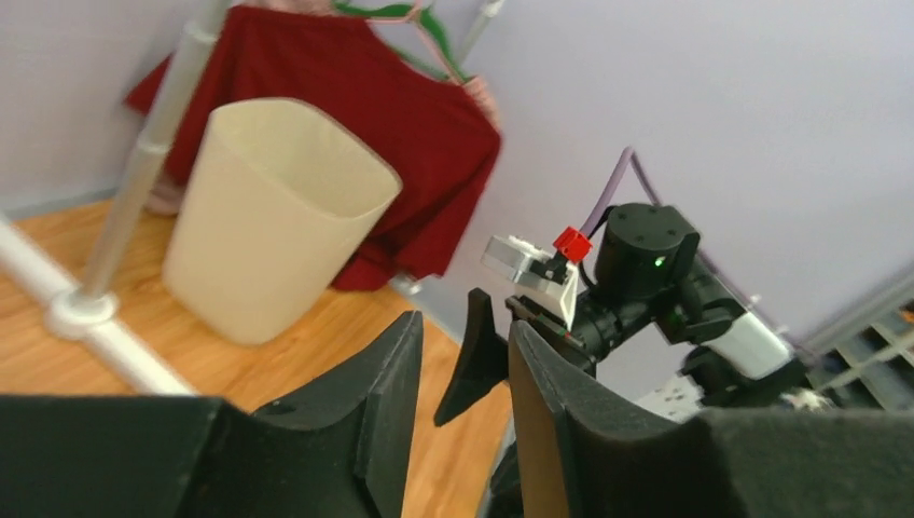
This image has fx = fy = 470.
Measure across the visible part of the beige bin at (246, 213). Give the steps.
Real size ≈ 32.2 cm
Edges: (187, 307), (331, 119)
Apparent size = √((331 - 187)² + (307 - 119)²) = 237 px
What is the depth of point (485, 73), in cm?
80.0
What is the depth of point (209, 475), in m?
0.04
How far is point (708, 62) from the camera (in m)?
0.70
